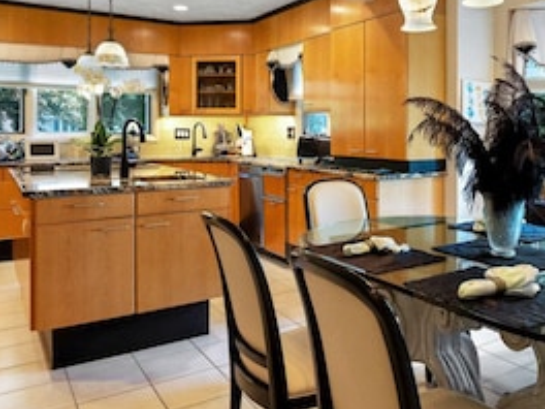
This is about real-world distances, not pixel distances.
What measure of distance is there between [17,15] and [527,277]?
19.5ft

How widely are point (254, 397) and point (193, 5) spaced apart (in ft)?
15.6

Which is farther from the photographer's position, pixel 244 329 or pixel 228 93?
pixel 228 93

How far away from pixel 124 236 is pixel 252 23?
4.01 meters

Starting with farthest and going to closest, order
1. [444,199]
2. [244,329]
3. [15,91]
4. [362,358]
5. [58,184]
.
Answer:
[15,91]
[444,199]
[58,184]
[244,329]
[362,358]

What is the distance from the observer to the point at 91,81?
450 cm

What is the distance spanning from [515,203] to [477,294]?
1.73 ft

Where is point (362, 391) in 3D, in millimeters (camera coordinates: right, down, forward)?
(224, 430, 1337)

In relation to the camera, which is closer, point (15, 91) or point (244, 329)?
point (244, 329)

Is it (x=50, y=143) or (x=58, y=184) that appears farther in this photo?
(x=50, y=143)

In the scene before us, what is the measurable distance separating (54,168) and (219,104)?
7.15 feet

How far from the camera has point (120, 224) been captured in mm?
3350

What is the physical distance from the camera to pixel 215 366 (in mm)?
3213

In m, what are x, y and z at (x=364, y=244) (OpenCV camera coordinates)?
(0.40, 0.16, 2.29)

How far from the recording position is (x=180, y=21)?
21.9ft

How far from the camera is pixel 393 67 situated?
4.10 meters

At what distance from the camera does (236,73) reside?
6732mm

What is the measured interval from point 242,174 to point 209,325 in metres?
2.47

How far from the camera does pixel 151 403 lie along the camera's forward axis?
2862 mm

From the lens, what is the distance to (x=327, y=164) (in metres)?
4.99

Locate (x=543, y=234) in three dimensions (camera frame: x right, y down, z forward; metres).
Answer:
(1.27, 0.15, 2.40)

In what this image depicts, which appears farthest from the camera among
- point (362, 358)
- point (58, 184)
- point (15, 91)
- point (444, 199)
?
point (15, 91)

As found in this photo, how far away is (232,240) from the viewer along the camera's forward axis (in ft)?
6.21
